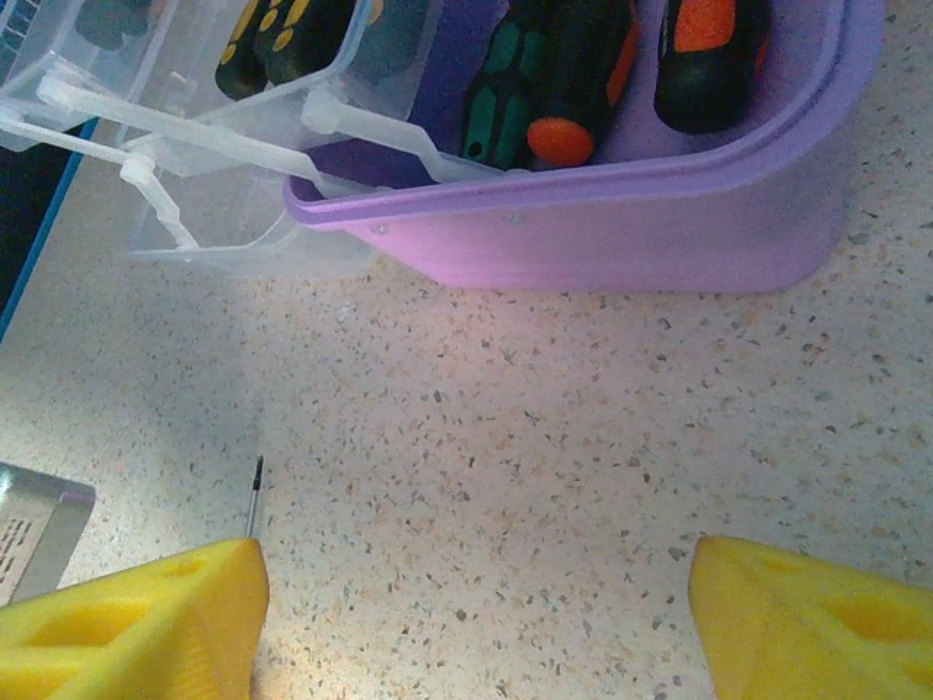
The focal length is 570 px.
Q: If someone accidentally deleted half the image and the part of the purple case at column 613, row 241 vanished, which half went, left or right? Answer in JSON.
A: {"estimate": "right"}
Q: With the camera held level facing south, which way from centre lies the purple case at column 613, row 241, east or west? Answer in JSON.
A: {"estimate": "west"}
